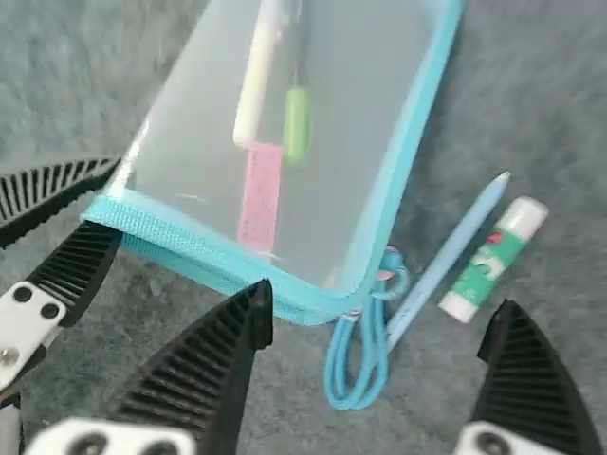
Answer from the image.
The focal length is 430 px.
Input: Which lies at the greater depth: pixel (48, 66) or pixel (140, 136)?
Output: pixel (48, 66)
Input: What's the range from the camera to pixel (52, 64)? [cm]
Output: 25.5
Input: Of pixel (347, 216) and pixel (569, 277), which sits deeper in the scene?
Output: pixel (569, 277)
